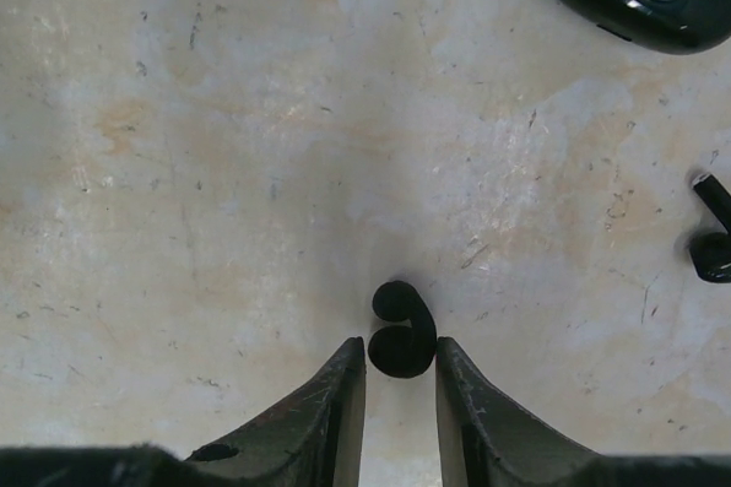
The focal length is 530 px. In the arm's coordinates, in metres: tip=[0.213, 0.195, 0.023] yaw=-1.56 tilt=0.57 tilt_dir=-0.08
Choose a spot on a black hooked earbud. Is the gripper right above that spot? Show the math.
Black hooked earbud: pixel (401, 347)
Going straight down, the gripper lands at: (400, 340)
Error right in the image ≈ 0.000 m
Error up in the image ≈ -0.002 m
Image right, in the arm's axes = (cos(yaw), sin(yaw)) = (cos(-1.56), sin(-1.56)) = (0.011, -1.000)
Image up, in the arm's axes = (-sin(yaw), cos(yaw)) = (1.000, 0.011)
Move = error right · image right + error up · image up = 0.000 · (0.011, -1.000) + (-0.002) · (1.000, 0.011) = (-0.002, 0.000) m
Goal = tip + move = (0.213, 0.195) + (-0.002, 0.000) = (0.211, 0.195) m
Distance to move = √((-0.002)² + 0.000²) = 0.002 m
Lined up (within 0.02 m)? 0.002 < 0.02, so yes
